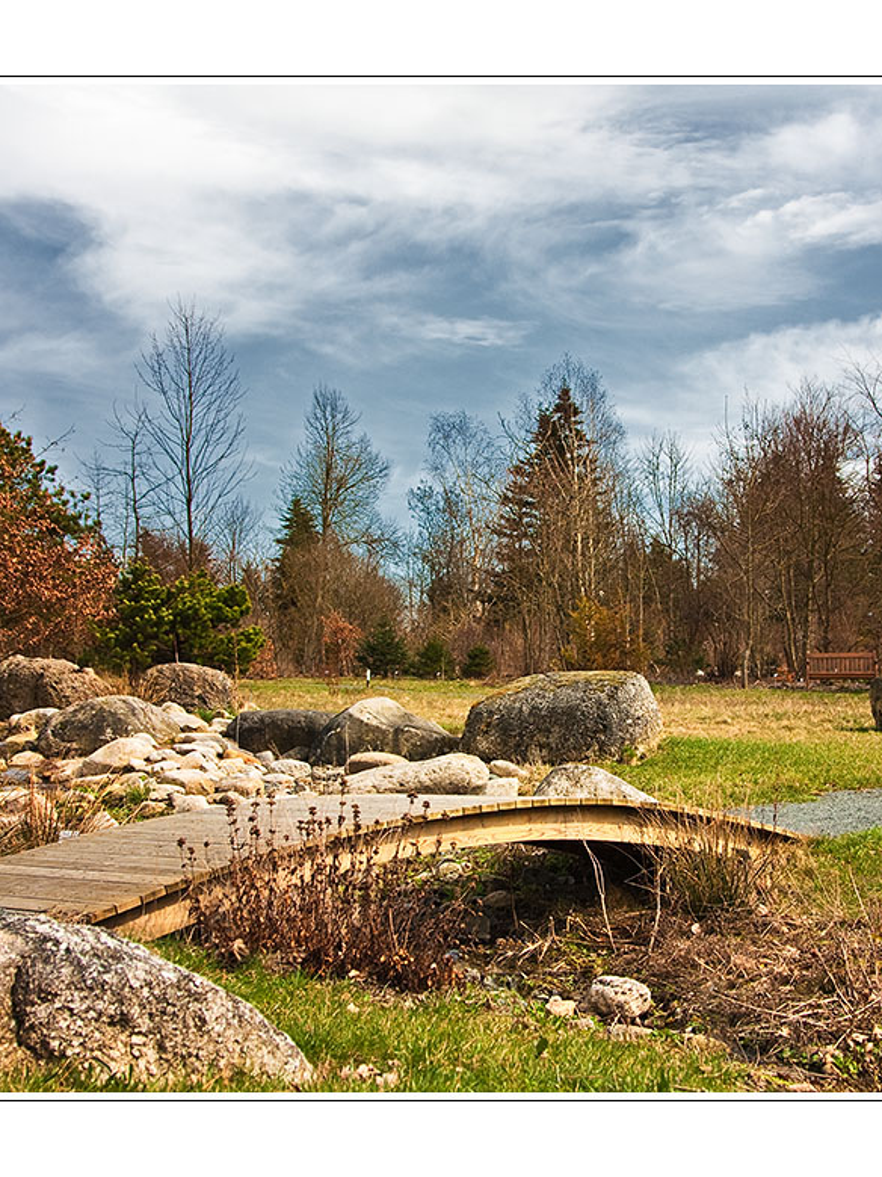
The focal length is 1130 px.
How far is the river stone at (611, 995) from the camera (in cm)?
518.8
